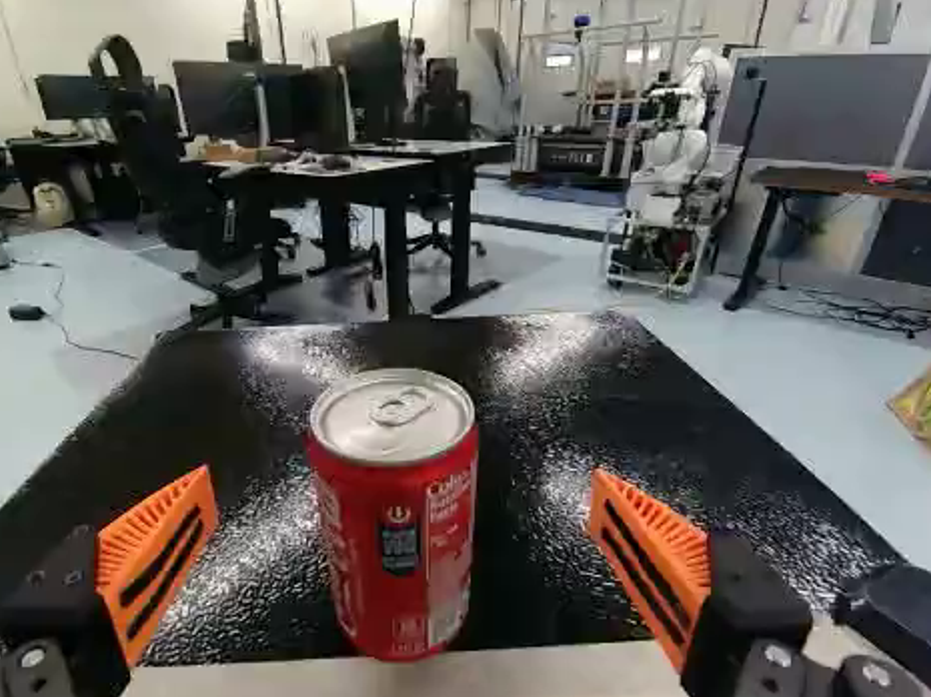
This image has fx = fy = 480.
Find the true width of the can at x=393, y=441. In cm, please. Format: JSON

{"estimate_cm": 5.1}

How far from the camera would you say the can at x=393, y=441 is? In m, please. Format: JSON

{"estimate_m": 0.148}

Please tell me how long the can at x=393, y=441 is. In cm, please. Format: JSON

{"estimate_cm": 11.1}

